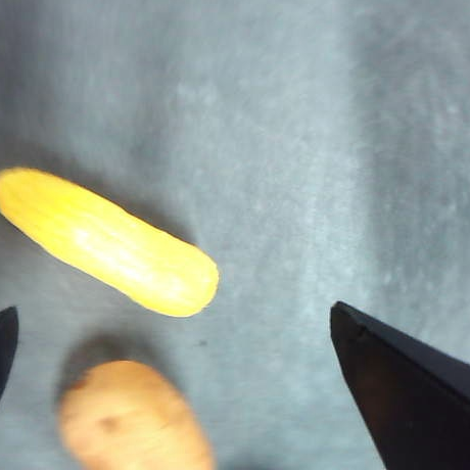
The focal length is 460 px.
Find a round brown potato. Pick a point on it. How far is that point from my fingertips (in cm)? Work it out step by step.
Where the fingertips would meet: pixel (176, 319), depth ≈ 13.3 cm
Round brown potato: pixel (124, 419), depth ≈ 22.3 cm
Ahead = object depth − fingertip depth = 22.3 − 13.3 = 9.0 cm
Right of the fingertips ≈ -2.5 cm
Down from the fingertips ≈ 6.6 cm
Straight-line distance = √(ahead² + right² + down²) = √(9.0² + (-2.5)² + 6.6²) = 11.4 cm
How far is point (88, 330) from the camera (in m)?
0.274
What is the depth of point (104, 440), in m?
0.221
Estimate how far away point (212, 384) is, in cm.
31.0
